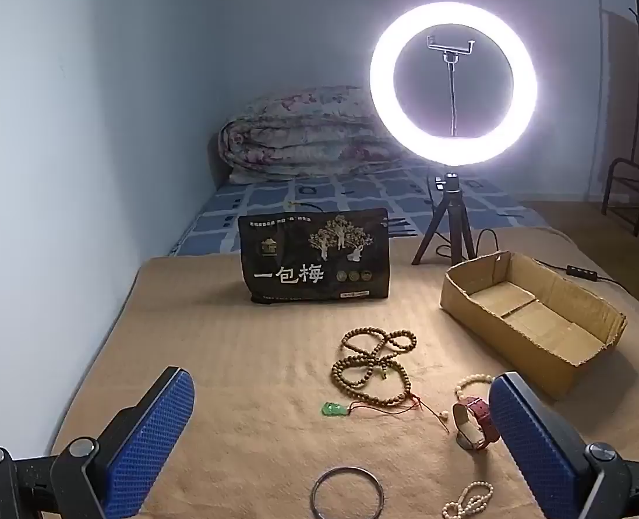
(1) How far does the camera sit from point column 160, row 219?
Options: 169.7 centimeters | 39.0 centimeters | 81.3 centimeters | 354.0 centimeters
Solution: 81.3 centimeters
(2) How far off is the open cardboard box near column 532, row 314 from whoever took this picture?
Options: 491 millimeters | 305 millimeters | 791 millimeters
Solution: 491 millimeters
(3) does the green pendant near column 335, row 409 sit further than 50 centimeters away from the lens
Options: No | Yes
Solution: No
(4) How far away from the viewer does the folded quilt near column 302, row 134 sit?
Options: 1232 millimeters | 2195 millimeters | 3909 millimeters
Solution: 1232 millimeters
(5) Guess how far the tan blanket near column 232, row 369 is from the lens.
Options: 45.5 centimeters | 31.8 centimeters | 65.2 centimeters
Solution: 45.5 centimeters
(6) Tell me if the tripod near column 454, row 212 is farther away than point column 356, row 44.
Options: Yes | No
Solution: No
